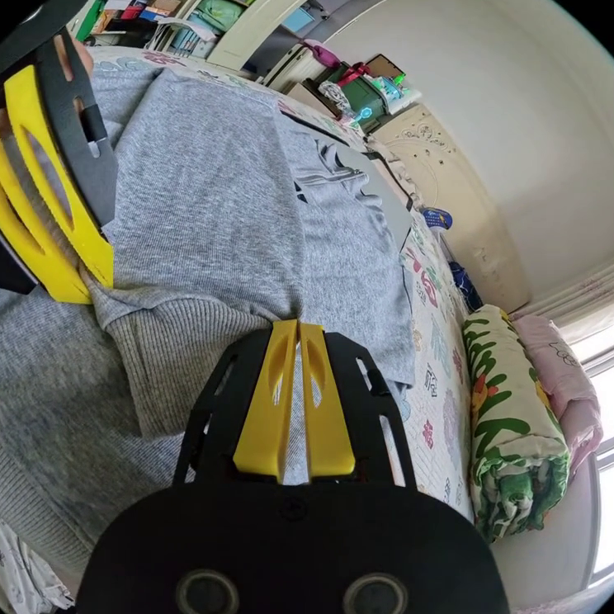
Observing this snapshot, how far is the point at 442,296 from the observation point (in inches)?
45.80

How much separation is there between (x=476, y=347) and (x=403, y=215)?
86.8 centimetres

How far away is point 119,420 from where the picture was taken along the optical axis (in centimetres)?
11.1

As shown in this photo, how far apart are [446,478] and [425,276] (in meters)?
0.743

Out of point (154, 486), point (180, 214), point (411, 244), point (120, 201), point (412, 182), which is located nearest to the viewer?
point (154, 486)

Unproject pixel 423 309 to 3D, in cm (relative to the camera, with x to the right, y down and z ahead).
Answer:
(39.1, 0.1, 72.7)

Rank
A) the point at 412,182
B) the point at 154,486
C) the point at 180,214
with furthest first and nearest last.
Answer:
1. the point at 412,182
2. the point at 180,214
3. the point at 154,486

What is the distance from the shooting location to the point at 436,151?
6.812ft

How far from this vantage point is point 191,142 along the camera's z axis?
10.23 inches

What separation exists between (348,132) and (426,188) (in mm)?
1162

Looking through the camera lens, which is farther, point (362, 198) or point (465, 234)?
point (465, 234)

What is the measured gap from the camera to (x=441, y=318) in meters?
0.906

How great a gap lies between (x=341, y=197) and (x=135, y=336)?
0.562 m

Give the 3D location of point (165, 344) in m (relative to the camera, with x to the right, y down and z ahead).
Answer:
(-0.094, 0.024, 0.136)

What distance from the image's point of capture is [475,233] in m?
2.258

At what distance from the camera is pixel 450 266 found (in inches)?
86.42

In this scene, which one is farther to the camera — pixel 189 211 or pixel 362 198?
pixel 362 198

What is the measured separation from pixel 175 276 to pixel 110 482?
166 millimetres

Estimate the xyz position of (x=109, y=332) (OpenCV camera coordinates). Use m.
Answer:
(-0.133, 0.015, 0.121)

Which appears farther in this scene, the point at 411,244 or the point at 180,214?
the point at 411,244

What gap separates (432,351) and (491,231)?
8.422 ft

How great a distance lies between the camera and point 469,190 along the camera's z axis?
2.102 meters

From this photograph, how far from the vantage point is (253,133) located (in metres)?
0.402
